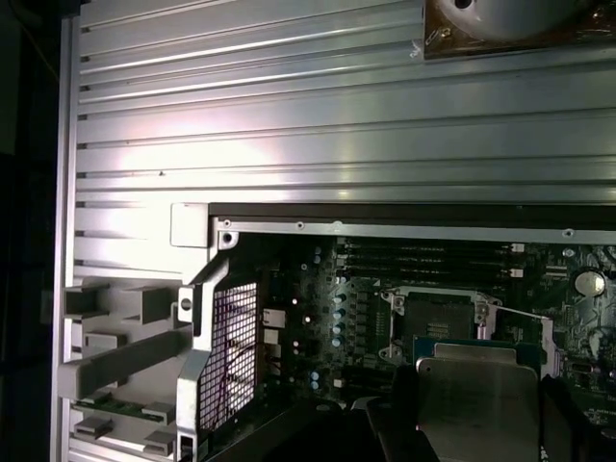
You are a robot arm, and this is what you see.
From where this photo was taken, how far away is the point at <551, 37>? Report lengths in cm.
About 31.0 cm
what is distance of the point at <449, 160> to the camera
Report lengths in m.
About 0.340 m
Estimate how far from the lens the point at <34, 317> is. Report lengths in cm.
About 158.6 cm
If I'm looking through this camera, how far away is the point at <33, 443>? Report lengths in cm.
About 154.8 cm
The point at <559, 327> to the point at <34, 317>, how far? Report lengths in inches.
About 74.0 in
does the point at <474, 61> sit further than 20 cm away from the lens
Yes
